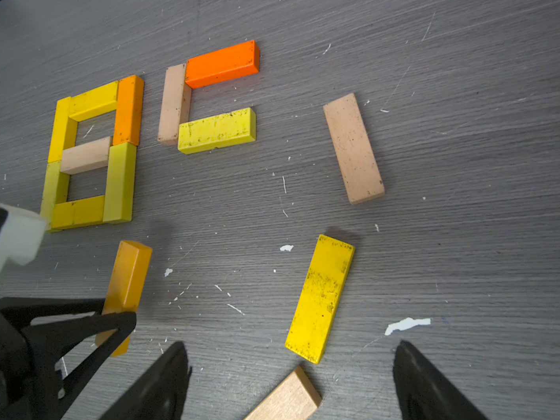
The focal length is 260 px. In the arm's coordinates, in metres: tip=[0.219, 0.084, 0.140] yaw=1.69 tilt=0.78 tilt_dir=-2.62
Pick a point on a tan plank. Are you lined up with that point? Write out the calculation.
Tan plank: pixel (283, 406)
Spot straight below the gripper: (358, 308)
Offset right in the image ≈ -0.061 m
Offset up in the image ≈ -0.070 m
Image right, in the arm's axes = (cos(yaw), sin(yaw)) = (cos(1.69), sin(1.69)) = (-0.119, 0.993)
Image up, in the arm's axes = (-sin(yaw), cos(yaw)) = (-0.993, -0.119)
Move = offset right × image right + offset up × image up = -0.061 × (-0.119, 0.993) + (-0.070) × (-0.993, -0.119) = (0.077, -0.052) m
Goal = tip + move = (0.219, 0.084) + (0.077, -0.052) = (0.296, 0.032) m
Length of the move = √(0.077² + (-0.052)²) = 0.093 m
Lined up (within 0.02 m)? 0.093 ≥ 0.02, so no
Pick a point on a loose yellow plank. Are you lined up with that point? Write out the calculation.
Loose yellow plank: pixel (320, 296)
Spot straight below the gripper: (358, 308)
Offset right in the image ≈ -0.028 m
Offset up in the image ≈ 0.008 m
Image right, in the arm's axes = (cos(yaw), sin(yaw)) = (cos(1.69), sin(1.69)) = (-0.119, 0.993)
Image up, in the arm's axes = (-sin(yaw), cos(yaw)) = (-0.993, -0.119)
Move = offset right × image right + offset up × image up = -0.028 × (-0.119, 0.993) + 0.008 × (-0.993, -0.119) = (-0.005, -0.029) m
Goal = tip + move = (0.219, 0.084) + (-0.005, -0.029) = (0.214, 0.055) m
Length of the move = √((-0.005)² + (-0.029)²) = 0.029 m
Lined up (within 0.02 m)? 0.029 ≥ 0.02, so no
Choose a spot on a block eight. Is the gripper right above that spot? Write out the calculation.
Block eight: pixel (123, 181)
Spot straight below the gripper: (358, 308)
Offset right in the image ≈ -0.268 m
Offset up in the image ≈ 0.125 m
Image right, in the arm's axes = (cos(yaw), sin(yaw)) = (cos(1.69), sin(1.69)) = (-0.119, 0.993)
Image up, in the arm's axes = (-sin(yaw), cos(yaw)) = (-0.993, -0.119)
Move = offset right × image right + offset up × image up = -0.268 × (-0.119, 0.993) + 0.125 × (-0.993, -0.119) = (-0.092, -0.281) m
Goal = tip + move = (0.219, 0.084) + (-0.092, -0.281) = (0.127, -0.197) m
Length of the move = √((-0.092)² + (-0.281)²) = 0.296 m
Lined up (within 0.02 m)? 0.296 ≥ 0.02, so no
